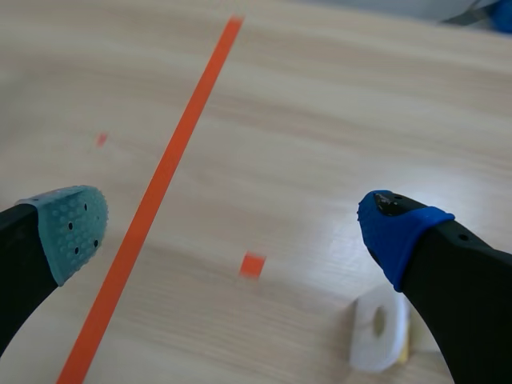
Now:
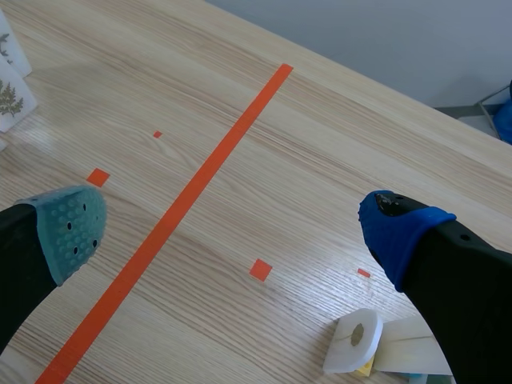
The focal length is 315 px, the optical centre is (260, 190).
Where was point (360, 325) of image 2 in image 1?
[381, 308]
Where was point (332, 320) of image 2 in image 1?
[350, 301]
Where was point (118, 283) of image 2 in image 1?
[92, 321]
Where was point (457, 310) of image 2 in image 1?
on the gripper
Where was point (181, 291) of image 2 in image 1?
[165, 312]
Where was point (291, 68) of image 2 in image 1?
[242, 19]
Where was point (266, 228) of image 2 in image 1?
[250, 212]
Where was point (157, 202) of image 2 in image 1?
[118, 216]
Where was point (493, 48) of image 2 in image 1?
out of view
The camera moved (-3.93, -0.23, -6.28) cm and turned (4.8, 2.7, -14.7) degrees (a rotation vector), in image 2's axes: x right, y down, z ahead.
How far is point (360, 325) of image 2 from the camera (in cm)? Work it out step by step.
Same point in image 1: (381, 308)
Lens distortion: small
Without the rotation = (381, 308) rotated by (-4.8, -2.7, 14.7) degrees = (331, 363)
Shift in y = 363 - 325 = 38 px
Pixels from centre = 363 - 190 = 173 px
Depth = (focal length * move down - pixels from centre * move ahead) / shift = (315 * (-0.23) - 173 * (-6.28)) / 38 = (-72.45 - (-1086.44)) / 38 = 1013.99 / 38 = 26.7 cm
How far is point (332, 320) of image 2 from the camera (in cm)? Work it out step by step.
Same point in image 1: (350, 301)
Lens distortion: small
Without the rotation = (350, 301) rotated by (-4.8, -2.7, 14.7) degrees = (302, 348)
Shift in x = 302 - 332 = -30 px
Pixels from centre = 302 - 260 = 42 px
Depth = (focal length * move right - pixels from centre * move ahead) / shift = (315 * (-3.93) - 42 * (-6.28)) / (-30) = (-1237.95 - (-263.76)) / (-30) = -974.19 / (-30) = 32.5 cm
